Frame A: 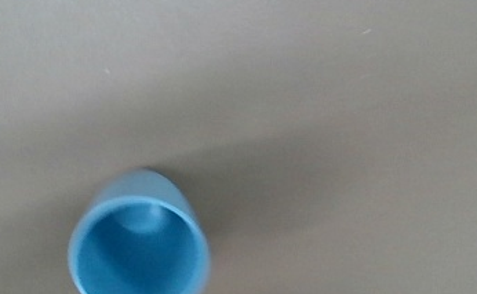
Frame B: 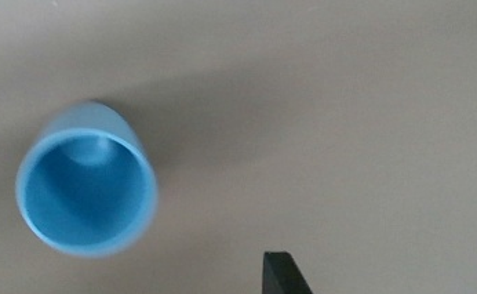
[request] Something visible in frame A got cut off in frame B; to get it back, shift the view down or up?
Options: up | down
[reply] up
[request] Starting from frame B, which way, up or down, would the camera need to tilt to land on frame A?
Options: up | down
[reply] up
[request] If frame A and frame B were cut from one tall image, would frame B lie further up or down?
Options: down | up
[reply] down
